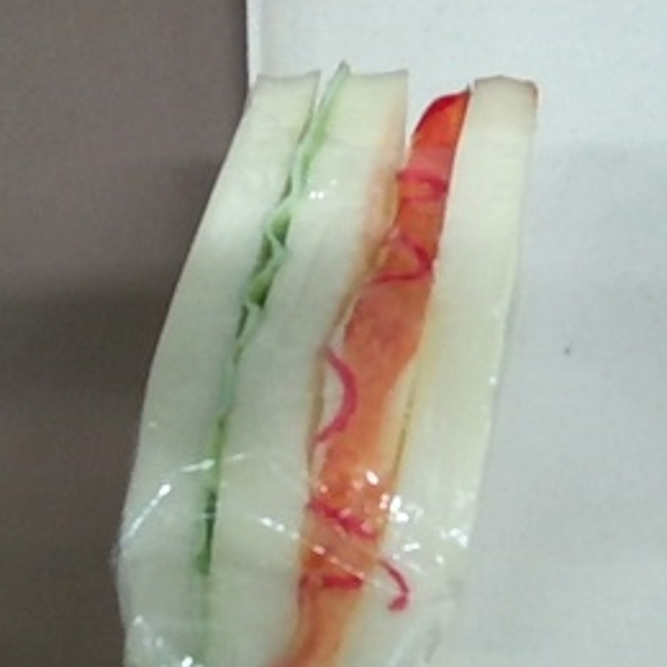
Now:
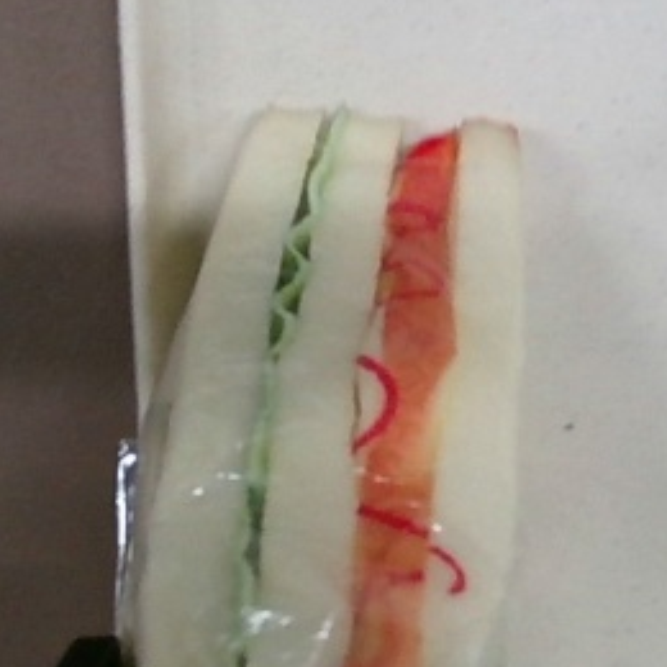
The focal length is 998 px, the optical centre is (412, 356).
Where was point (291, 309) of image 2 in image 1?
moved
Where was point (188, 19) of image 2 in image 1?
[292, 54]
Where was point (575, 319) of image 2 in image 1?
[571, 271]
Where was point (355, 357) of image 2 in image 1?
moved
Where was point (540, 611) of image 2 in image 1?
[547, 492]
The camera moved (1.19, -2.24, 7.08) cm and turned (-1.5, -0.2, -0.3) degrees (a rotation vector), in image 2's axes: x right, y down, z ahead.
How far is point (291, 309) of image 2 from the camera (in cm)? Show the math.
In image 1: it moved, so can't triangulate
Estimated depth ~ 14.3 cm
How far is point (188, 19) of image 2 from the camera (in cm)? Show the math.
In image 1: (292, 54)
Lens distortion: small
With the camera's turn undone = (292, 54) rotated by (1.5, 0.2, 0.3) degrees = (296, 25)
Parallax in x = 296 - 188 = 108 px
Pixels from centre = 296 - 412 = -116 px
Depth = (focal length * move right - pixels from centre * move ahead) / parallax = (998 * 1.19 - (-116) * 7.08) / 108 = (1187.62 - (-821.28)) / 108 = 2008.9 / 108 = 18.6 cm
